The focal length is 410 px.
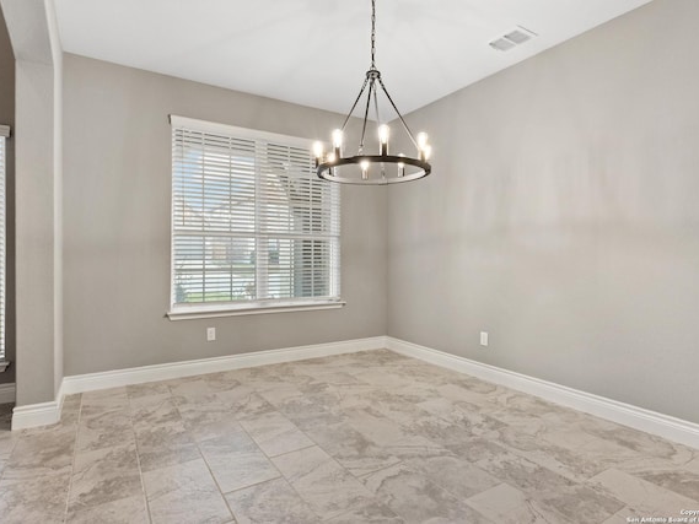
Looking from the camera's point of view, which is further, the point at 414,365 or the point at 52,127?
the point at 414,365

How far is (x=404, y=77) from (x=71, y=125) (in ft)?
9.96

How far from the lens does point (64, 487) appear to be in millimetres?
2030

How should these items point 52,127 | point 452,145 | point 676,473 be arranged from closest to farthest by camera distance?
point 676,473 < point 52,127 < point 452,145

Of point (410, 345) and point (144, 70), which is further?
point (410, 345)

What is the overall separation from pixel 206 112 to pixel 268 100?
70 cm

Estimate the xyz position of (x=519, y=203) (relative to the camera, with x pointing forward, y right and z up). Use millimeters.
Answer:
(3652, 1509, 525)

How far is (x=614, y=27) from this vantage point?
2984 mm

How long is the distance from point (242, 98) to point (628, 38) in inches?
133

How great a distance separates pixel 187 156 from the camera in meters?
3.94

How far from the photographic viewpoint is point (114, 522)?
1.77 m

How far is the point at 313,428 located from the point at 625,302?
2371 mm

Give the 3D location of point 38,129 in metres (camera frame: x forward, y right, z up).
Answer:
(2.73, -2.14, 0.91)

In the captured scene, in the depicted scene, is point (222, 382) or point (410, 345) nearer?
point (222, 382)

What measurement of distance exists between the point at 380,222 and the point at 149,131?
2.79 meters

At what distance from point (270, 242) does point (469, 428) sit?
2711 millimetres

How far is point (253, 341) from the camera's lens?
4.31 m

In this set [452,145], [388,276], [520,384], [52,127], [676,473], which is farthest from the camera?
[388,276]

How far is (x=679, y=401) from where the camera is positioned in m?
2.66

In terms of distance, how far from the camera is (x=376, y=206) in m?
5.17

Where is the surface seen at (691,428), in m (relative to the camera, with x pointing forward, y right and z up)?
(2.60, 2.14, -1.05)

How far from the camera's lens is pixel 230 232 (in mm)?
4153

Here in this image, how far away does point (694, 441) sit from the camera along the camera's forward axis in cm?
258
